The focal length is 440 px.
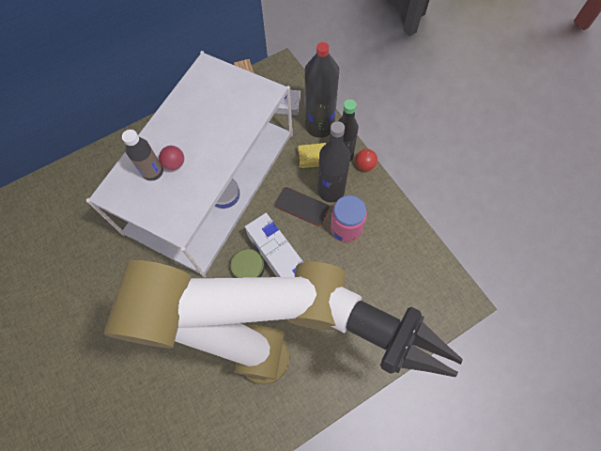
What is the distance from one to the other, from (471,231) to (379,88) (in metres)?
0.96

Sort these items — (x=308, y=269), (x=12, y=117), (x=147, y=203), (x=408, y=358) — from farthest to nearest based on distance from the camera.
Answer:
1. (x=12, y=117)
2. (x=147, y=203)
3. (x=308, y=269)
4. (x=408, y=358)

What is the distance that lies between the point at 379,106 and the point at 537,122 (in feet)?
2.80

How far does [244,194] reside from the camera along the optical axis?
122.6 cm

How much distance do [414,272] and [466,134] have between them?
1501 millimetres

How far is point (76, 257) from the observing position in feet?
3.88

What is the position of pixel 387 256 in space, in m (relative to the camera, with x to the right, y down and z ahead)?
(0.228, 0.083, 1.167)

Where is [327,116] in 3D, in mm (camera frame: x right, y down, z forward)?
(74, -301, 1221)

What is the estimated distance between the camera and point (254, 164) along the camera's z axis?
126.2cm

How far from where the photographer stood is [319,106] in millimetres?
1179

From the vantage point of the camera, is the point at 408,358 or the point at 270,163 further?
the point at 270,163

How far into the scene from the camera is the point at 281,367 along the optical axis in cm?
103.1

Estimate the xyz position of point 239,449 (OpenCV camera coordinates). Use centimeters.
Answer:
(-13.6, 50.4, 99.9)

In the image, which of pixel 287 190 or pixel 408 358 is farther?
pixel 287 190

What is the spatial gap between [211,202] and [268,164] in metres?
0.31

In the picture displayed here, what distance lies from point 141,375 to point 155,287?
1.948 ft

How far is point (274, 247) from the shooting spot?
1104 mm

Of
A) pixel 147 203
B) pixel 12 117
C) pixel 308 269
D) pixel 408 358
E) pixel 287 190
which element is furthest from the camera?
pixel 12 117

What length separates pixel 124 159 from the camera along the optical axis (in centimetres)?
105.0

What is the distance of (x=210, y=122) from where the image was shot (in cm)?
108.5

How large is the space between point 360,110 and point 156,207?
1706 mm

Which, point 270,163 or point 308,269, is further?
point 270,163

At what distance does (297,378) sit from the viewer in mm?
1055
